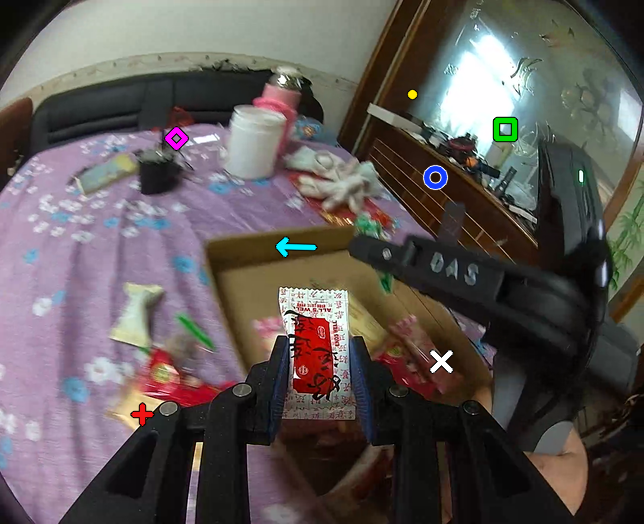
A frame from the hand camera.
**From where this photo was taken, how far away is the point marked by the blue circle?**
From the viewpoint of this photo, the point marked by the blue circle is 875 mm away.

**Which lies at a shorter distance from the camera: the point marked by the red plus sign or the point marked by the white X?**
Between the point marked by the red plus sign and the point marked by the white X, the one closer to the camera is the point marked by the red plus sign.

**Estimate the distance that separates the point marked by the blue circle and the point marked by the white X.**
From the point marked by the blue circle to the point marked by the white X it is 900 mm.

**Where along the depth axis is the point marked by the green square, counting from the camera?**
The point marked by the green square lies at roughly 702 mm from the camera.

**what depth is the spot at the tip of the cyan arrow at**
The range from the camera to the spot at the tip of the cyan arrow is 247 mm.

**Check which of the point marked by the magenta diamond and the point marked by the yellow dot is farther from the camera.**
Of the point marked by the magenta diamond and the point marked by the yellow dot, the one sitting further away is the point marked by the yellow dot.

